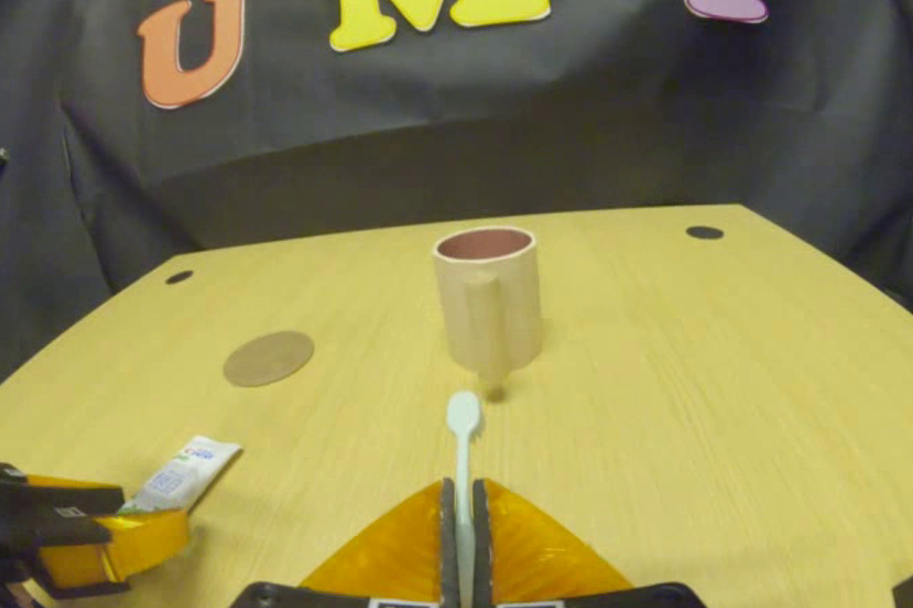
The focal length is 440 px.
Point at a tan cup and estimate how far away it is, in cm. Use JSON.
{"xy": [487, 297], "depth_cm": 27.6}
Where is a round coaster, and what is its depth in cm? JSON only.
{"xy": [264, 362], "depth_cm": 37.1}
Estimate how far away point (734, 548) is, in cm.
15.6
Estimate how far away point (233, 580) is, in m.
0.163
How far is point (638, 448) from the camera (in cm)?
23.9
